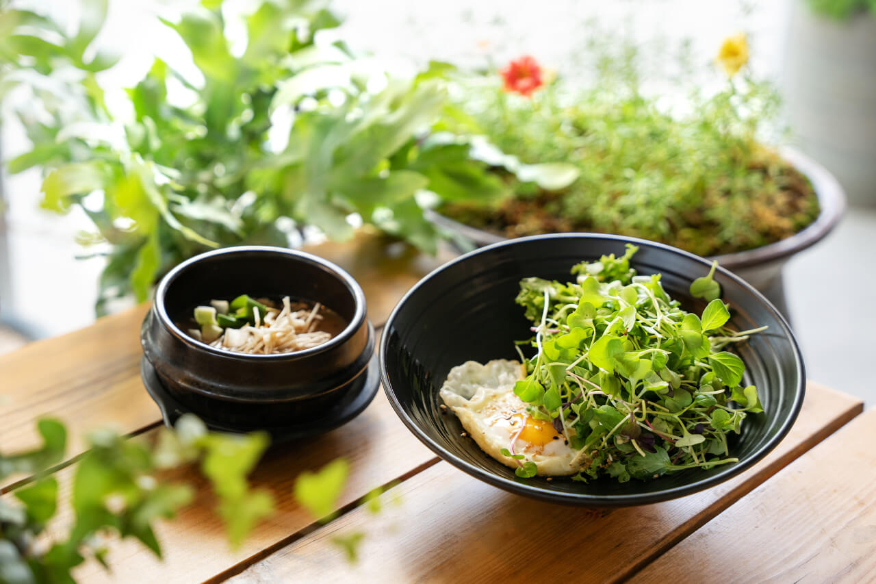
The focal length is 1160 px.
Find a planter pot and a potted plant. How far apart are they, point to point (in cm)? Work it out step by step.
Planter pot: pixel (746, 261), depth ≈ 80.2 cm
Potted plant: pixel (647, 165), depth ≈ 89.7 cm
Difference across the image ≈ 9.2 cm
Depth difference = 89.7 - 80.2 = 9.5 cm
Straight-line distance = √(difference across the image² + depth difference²) = √(9.2² + 9.5²) = 13.2 cm
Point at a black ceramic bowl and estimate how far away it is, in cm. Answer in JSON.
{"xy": [496, 321], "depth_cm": 63.8}
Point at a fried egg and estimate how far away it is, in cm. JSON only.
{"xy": [506, 417], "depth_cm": 57.1}
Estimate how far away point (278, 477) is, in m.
0.58
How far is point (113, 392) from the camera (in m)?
0.63
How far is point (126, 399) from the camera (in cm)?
62.8
